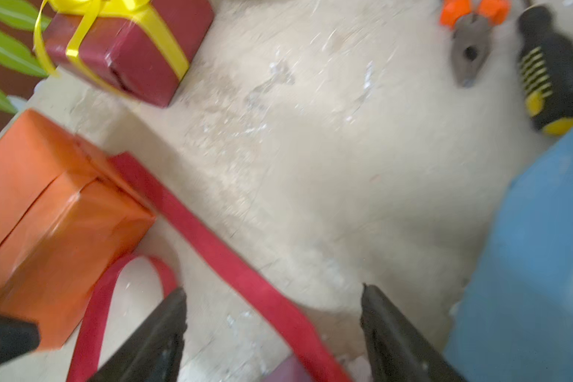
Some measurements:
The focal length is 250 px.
**Question:** To get my fingers lined up with the screwdriver at x=549, y=65, which way and how far do I move sideways? (in centimeters) Tell me briefly.
**Answer:** Roughly 17 cm to the right.

**Question:** What vertical jog, in the tool frame, puts the fingertips in line with the screwdriver at x=549, y=65? (in centimeters) Tell me briefly.
**Answer:** Should be 7 cm up.

**Question:** How much approach distance remains between the fingertips and the screwdriver at x=549, y=65? (in centimeters) Tell me briefly.
**Answer:** Roughly 10 cm ahead of the tips.

